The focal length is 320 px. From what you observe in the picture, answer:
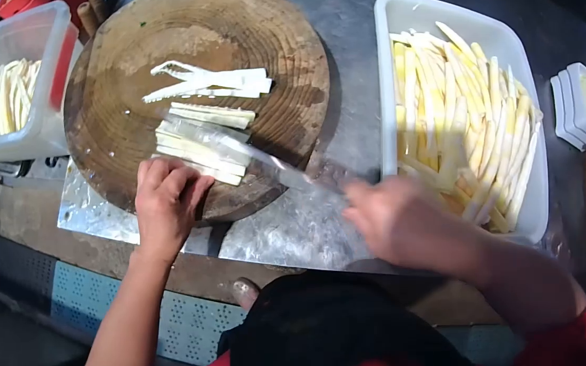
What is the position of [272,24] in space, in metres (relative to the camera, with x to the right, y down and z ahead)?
(-0.023, -0.238, 0.448)

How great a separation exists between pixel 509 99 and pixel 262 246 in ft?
1.494

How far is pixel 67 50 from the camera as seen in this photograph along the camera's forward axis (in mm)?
369

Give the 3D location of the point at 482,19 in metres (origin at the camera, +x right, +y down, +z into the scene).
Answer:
(0.365, -0.290, 0.466)

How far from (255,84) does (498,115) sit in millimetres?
366

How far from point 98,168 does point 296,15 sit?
0.373 metres

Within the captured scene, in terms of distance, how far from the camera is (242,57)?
0.437 meters

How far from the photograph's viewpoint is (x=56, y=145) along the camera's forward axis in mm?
448

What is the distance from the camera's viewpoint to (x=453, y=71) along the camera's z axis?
45.7cm

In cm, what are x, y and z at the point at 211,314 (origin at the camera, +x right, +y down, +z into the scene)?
(-30.0, 51.6, 115.6)

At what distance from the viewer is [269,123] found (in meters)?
0.417

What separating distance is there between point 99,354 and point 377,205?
0.327 metres

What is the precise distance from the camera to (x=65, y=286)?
1.096 metres

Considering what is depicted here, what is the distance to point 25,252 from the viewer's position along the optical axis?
112.4cm

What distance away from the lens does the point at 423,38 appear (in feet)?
1.682

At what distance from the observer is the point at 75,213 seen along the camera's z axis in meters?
0.479

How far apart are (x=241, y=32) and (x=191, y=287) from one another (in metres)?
1.032

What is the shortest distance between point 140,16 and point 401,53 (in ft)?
1.454
